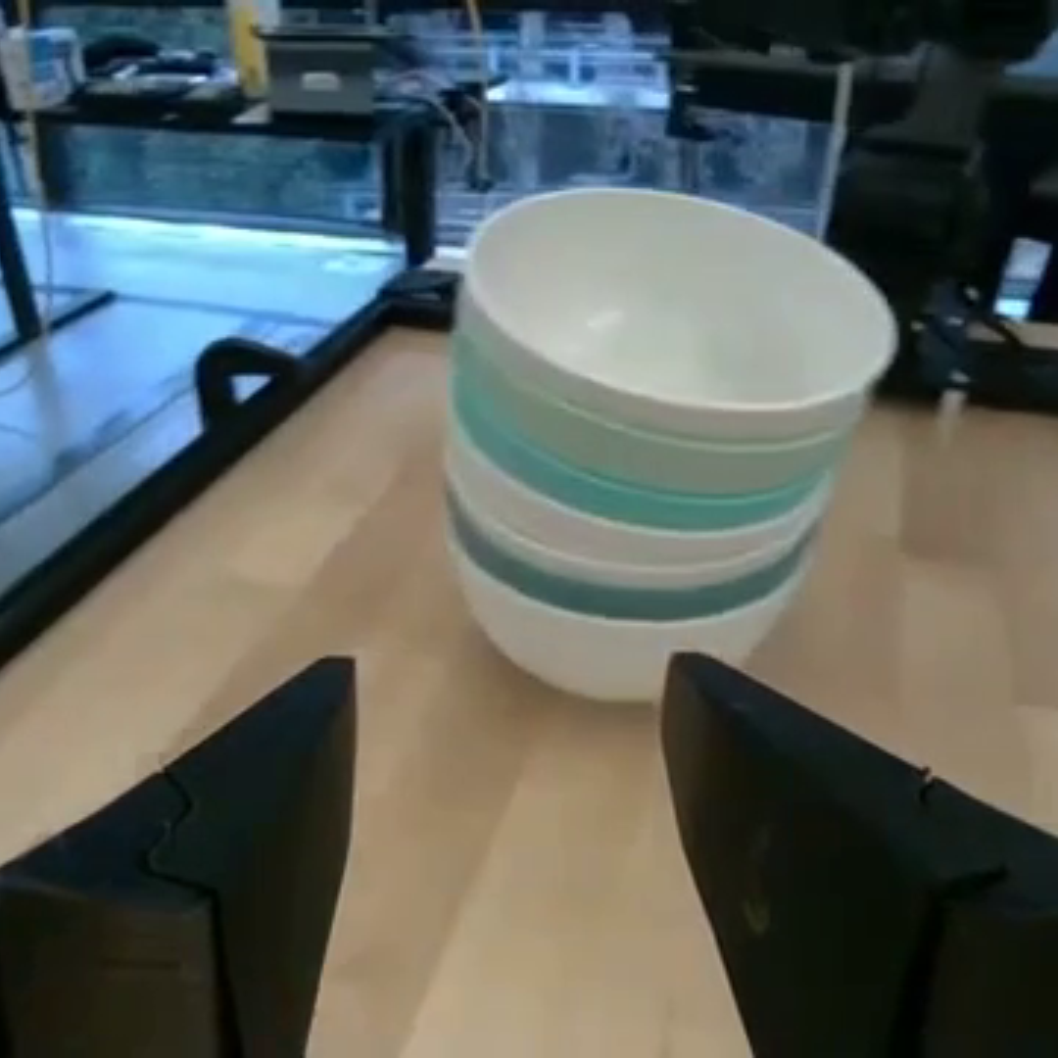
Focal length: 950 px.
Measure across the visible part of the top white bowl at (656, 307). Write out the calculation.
Physical size ≈ 14.3 cm
Edges: (465, 271), (888, 356)
Size in pixels = √((888 − 465)² + (356 − 271)²) = 431 px
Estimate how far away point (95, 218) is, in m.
4.138
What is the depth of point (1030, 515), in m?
0.526
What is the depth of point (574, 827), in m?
0.354
